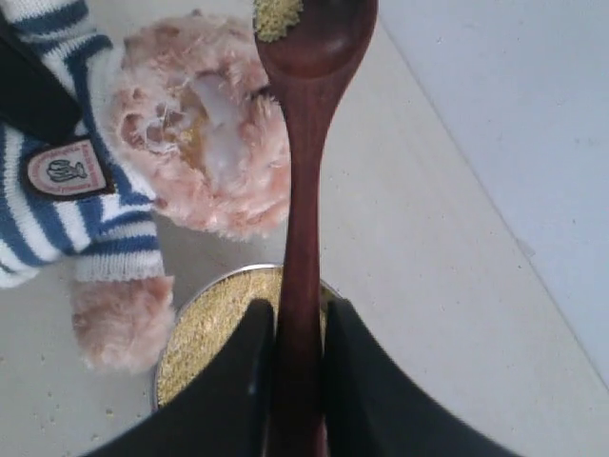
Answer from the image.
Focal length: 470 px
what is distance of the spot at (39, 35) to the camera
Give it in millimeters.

I'd say 209 millimetres.

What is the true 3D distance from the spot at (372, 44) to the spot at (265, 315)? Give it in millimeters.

432 millimetres or so.

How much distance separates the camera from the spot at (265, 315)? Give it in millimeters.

Looks like 104 millimetres.

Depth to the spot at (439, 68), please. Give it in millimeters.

Estimated at 468 millimetres.

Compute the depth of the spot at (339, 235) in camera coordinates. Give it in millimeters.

The spot at (339, 235) sits about 401 millimetres away.

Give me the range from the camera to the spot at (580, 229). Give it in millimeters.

Roughly 423 millimetres.

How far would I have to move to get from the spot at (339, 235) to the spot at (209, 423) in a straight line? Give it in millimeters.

I get 337 millimetres.

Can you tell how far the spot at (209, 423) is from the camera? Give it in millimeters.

66 millimetres or so.

